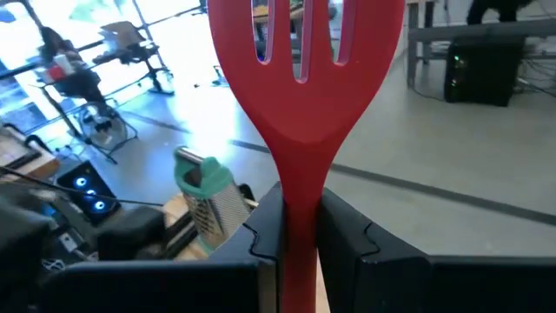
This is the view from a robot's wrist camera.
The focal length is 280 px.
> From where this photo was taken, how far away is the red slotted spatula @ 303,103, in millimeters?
83 mm
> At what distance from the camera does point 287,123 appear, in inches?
3.3 in
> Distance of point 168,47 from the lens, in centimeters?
443.5 cm
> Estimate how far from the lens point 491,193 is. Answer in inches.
63.9 in
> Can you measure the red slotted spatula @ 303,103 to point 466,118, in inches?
105.4 in
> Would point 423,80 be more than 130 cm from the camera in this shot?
yes
